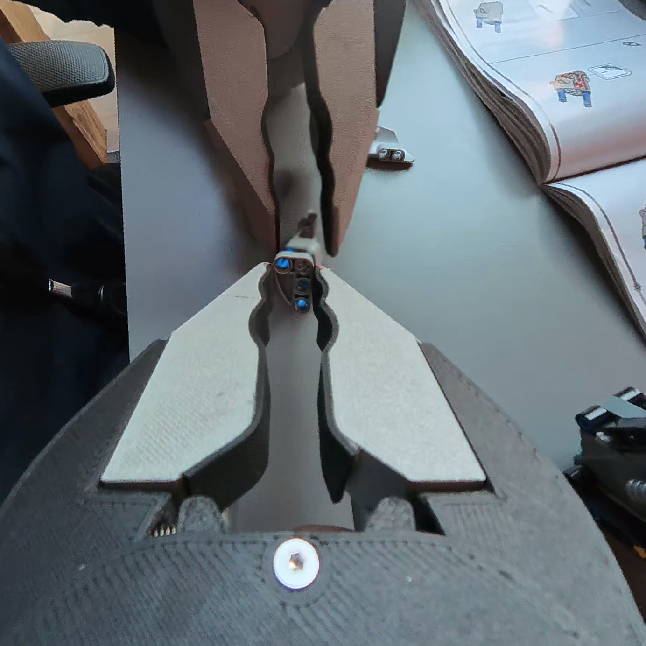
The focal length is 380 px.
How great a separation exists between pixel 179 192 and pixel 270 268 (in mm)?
110

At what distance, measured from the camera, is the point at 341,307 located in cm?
10.9

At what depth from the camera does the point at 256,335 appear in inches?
3.94

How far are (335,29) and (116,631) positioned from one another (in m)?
0.179

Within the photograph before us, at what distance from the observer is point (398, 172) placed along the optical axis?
0.212m

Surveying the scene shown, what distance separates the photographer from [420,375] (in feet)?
0.290

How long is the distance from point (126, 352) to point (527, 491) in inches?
9.54

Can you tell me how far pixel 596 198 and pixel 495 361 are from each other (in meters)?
0.096

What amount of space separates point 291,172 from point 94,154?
1.118 m

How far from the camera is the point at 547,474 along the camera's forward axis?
70 millimetres

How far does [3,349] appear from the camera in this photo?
169 mm

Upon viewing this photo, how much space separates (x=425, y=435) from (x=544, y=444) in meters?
0.119

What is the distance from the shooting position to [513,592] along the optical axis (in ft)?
0.168

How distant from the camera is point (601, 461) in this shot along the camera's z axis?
0.481 ft

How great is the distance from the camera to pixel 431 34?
254 mm

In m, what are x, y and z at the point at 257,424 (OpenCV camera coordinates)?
(-0.013, 0.019, 0.074)

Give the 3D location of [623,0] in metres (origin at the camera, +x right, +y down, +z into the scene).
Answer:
(0.209, -0.228, 0.270)

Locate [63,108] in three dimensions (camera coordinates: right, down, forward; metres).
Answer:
(-0.667, -0.551, 0.882)
